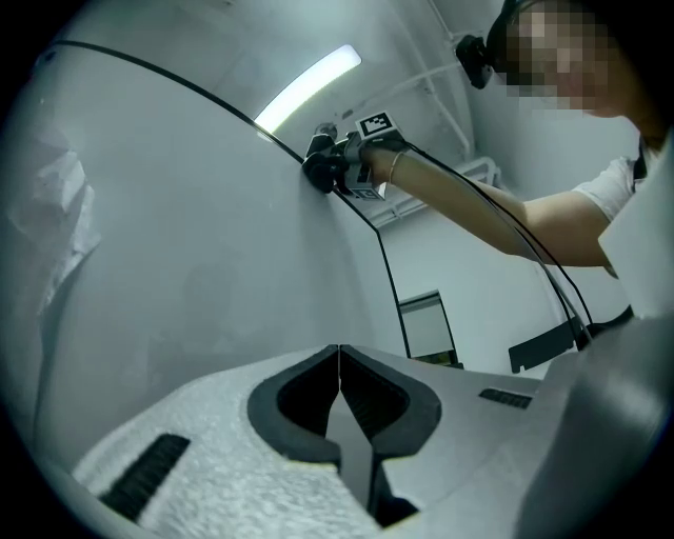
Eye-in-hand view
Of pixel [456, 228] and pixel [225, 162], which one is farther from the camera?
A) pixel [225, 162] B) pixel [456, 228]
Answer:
B
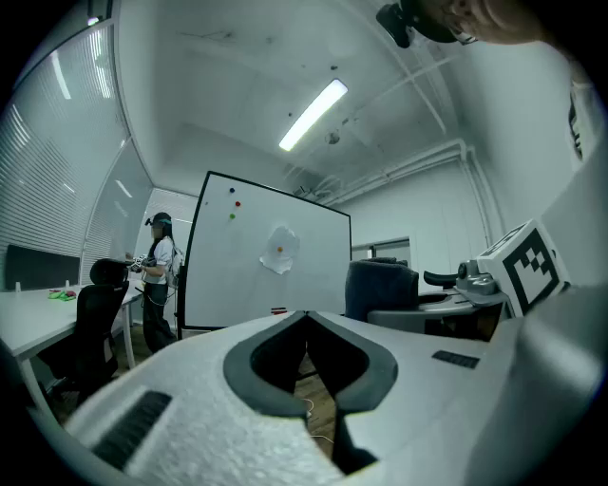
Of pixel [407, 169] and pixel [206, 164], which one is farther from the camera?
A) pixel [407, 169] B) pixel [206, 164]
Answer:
B
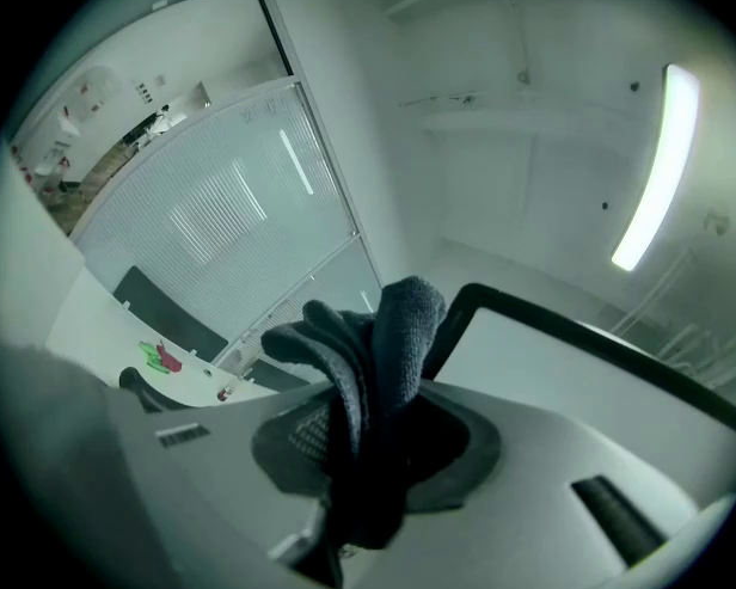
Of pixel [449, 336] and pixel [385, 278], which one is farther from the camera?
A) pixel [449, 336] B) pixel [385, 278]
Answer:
B
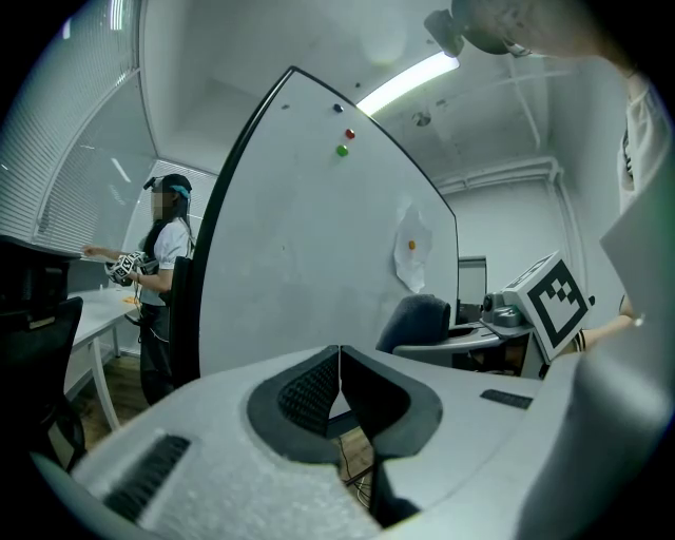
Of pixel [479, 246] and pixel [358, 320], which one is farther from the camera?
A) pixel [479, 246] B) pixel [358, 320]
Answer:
A
